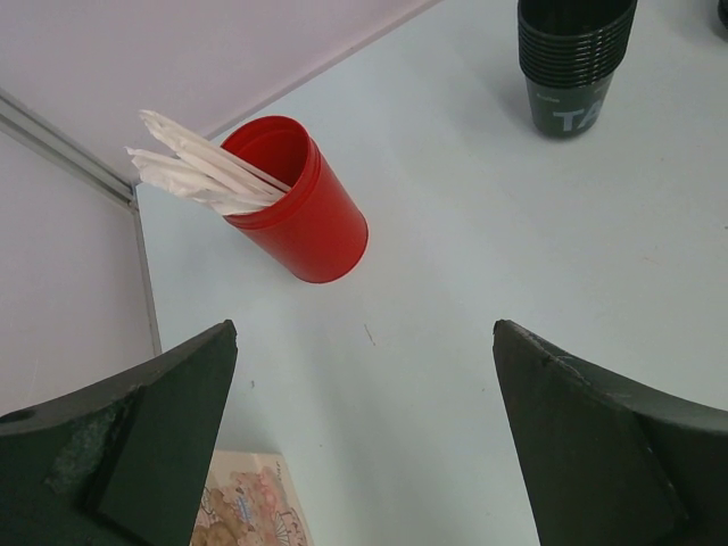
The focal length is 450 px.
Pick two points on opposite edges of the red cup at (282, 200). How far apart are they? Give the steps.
Physical size ~ 18.0 cm
Edge pixels: (236, 130), (335, 279)
Size in the image = sqrt((335 - 236)**2 + (279 - 130)**2) = 179 px
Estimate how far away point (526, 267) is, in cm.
43.4
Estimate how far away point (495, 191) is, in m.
0.476
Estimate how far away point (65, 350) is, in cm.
46.3
